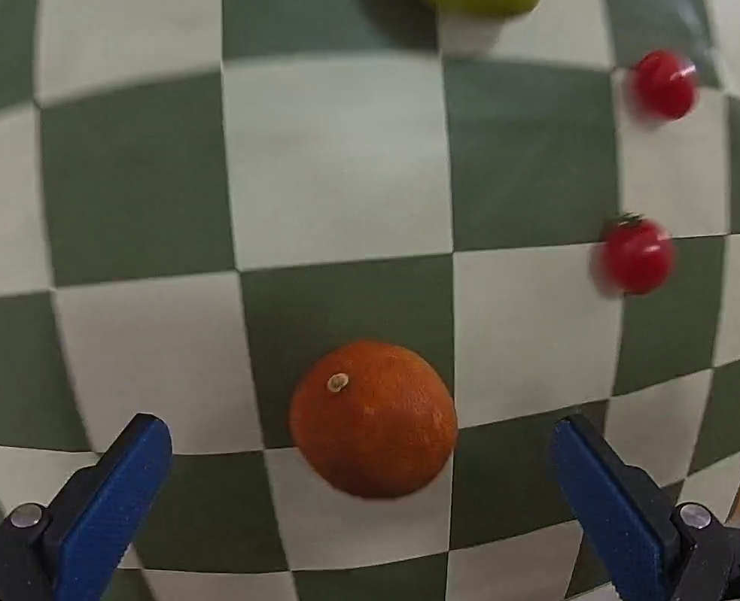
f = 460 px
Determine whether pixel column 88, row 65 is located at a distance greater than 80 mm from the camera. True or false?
true
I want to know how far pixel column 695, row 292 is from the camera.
approximately 180 mm
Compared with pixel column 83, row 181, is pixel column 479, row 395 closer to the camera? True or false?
false
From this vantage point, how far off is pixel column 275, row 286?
approximately 150 mm
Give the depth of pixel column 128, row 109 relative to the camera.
approximately 130 mm
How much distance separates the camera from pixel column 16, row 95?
approximately 121 mm
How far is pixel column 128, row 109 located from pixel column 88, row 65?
approximately 26 mm
